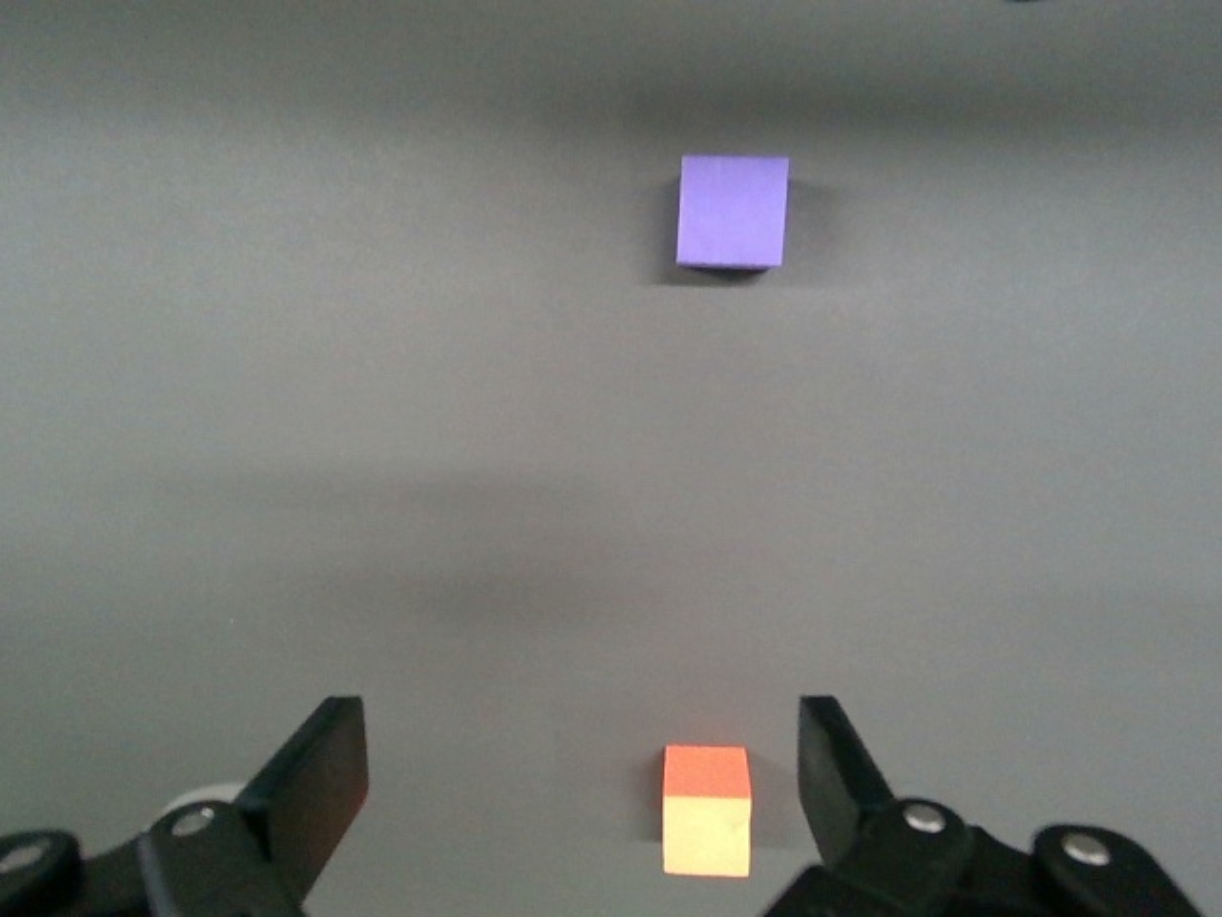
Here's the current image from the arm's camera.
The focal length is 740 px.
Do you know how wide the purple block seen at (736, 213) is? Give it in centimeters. 6.1 cm.
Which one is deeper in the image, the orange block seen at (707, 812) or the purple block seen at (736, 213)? The orange block.
